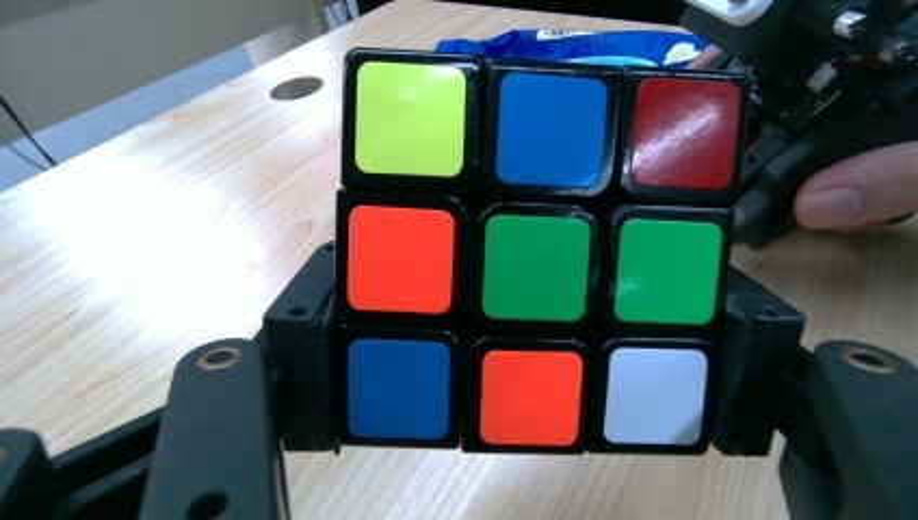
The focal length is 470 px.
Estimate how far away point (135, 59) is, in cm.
132.3
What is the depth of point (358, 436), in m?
0.08
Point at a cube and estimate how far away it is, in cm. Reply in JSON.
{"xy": [531, 267], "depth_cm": 7.6}
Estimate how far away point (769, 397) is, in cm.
7.5
